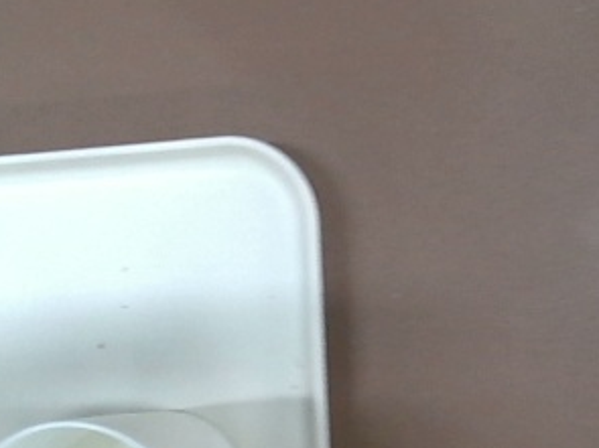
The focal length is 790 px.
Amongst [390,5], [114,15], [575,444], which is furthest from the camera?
[114,15]

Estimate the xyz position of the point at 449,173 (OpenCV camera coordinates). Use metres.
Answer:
(0.054, -0.018, 0.284)

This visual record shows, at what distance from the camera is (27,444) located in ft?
0.768

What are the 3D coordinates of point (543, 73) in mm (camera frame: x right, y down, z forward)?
(86, -52, 281)

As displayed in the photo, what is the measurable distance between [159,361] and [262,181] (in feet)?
0.261

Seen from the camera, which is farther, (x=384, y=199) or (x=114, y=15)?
(x=114, y=15)

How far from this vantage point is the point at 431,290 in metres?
0.282

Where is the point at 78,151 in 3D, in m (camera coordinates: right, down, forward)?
(-0.082, -0.026, 0.301)

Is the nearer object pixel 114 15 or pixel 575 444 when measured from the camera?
pixel 575 444

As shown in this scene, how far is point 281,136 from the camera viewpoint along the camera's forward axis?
0.979 ft

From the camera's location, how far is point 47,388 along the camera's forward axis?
308 millimetres

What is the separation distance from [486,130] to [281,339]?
0.105 meters

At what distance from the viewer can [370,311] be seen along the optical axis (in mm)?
286

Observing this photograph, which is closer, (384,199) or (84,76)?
(384,199)

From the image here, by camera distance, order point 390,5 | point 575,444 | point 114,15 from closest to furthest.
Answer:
point 575,444
point 390,5
point 114,15

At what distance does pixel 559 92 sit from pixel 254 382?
0.495 feet

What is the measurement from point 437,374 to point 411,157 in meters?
0.079

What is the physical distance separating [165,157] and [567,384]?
167mm

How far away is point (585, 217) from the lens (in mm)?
274

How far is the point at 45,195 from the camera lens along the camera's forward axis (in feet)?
1.026

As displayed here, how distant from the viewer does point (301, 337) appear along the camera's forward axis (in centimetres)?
28.8

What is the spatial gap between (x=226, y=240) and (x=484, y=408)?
11.3 centimetres

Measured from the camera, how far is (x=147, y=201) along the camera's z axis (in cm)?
30.4
